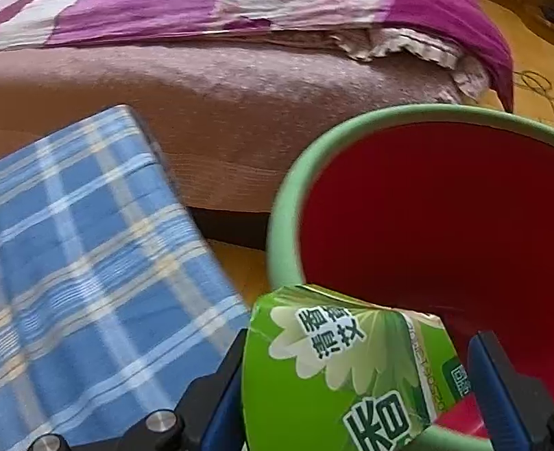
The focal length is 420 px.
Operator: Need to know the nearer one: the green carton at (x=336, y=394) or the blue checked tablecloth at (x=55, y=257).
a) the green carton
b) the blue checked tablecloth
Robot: a
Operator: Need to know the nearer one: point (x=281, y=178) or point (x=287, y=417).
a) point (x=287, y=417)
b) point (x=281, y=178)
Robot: a
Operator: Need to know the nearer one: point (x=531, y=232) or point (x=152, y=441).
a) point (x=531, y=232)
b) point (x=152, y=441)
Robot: b
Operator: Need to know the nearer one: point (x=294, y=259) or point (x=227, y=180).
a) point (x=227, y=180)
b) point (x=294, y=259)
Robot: b
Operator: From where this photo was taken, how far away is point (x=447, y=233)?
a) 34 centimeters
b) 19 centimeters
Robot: a
